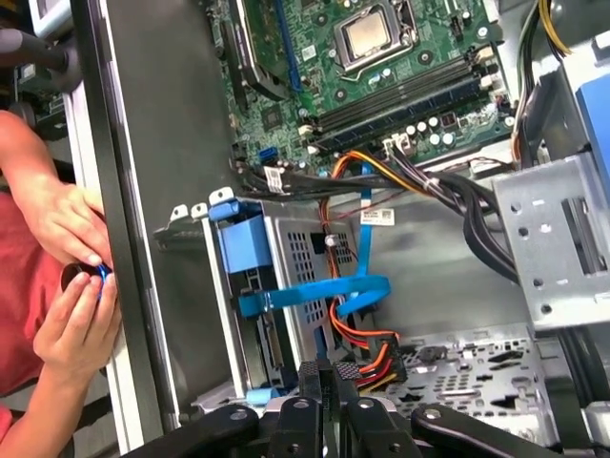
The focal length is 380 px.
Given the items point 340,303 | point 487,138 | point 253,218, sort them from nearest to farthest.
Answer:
1. point 253,218
2. point 340,303
3. point 487,138

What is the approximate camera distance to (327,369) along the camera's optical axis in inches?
6.00

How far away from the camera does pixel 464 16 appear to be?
0.923ft

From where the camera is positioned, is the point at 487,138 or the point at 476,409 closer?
the point at 476,409

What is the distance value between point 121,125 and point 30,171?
0.398 m

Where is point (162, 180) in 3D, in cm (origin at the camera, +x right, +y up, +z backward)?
(-10.2, 3.9, -27.3)

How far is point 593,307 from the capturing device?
5.40 inches

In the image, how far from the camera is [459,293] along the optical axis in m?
0.310

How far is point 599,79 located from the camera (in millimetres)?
130

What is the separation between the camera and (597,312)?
0.449ft

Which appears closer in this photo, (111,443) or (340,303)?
(340,303)

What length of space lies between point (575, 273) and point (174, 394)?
214 mm

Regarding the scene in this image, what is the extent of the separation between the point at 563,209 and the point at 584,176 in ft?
0.045

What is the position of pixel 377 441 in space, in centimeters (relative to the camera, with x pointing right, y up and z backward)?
(1.8, -4.9, -8.8)

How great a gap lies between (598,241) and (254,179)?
0.232 metres

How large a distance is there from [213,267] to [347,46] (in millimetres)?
231

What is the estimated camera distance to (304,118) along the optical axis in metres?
0.333

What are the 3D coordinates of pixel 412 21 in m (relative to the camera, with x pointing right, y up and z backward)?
(0.089, 0.174, -0.307)

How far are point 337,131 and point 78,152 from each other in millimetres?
416

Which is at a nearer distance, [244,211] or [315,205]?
[244,211]

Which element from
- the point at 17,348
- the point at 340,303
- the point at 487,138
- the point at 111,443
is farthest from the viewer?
the point at 111,443

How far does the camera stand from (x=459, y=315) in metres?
0.309

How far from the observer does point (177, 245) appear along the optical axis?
0.920 ft
